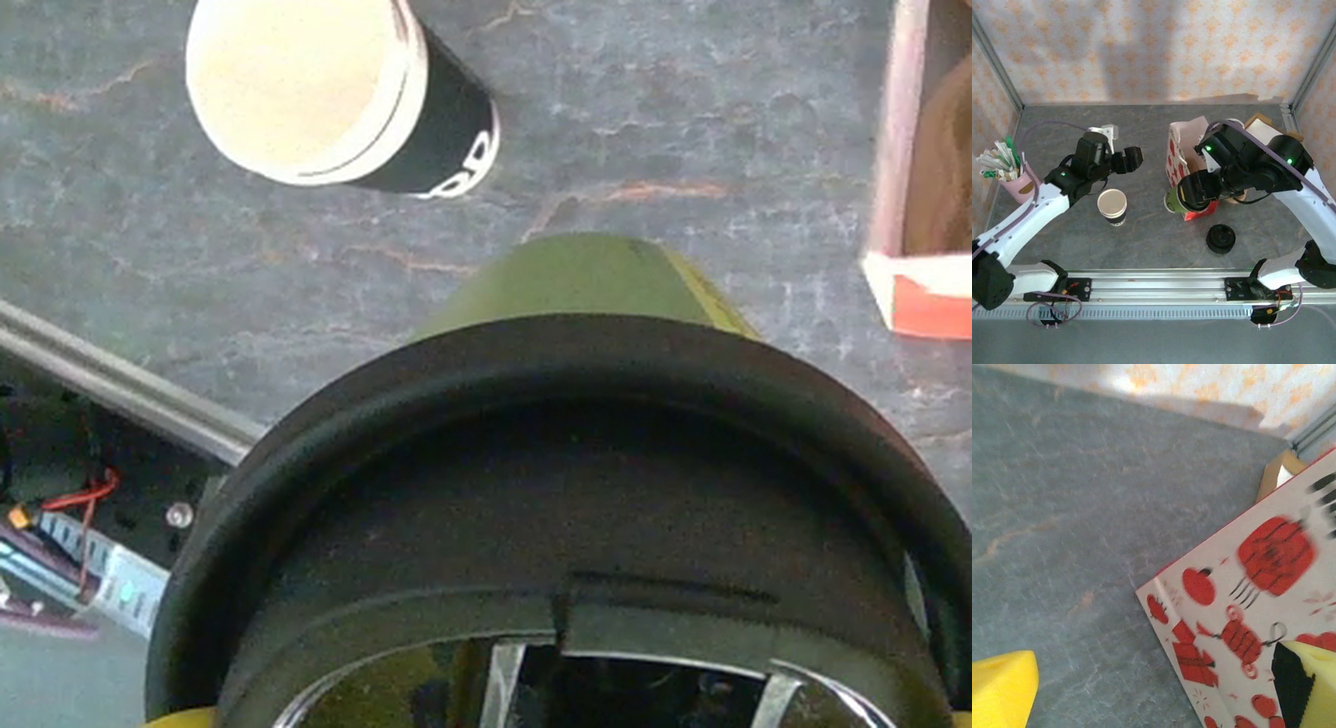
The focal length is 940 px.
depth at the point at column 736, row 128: 411mm
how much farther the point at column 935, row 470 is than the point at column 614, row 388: 293mm
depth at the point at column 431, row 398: 81mm
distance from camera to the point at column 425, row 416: 82mm
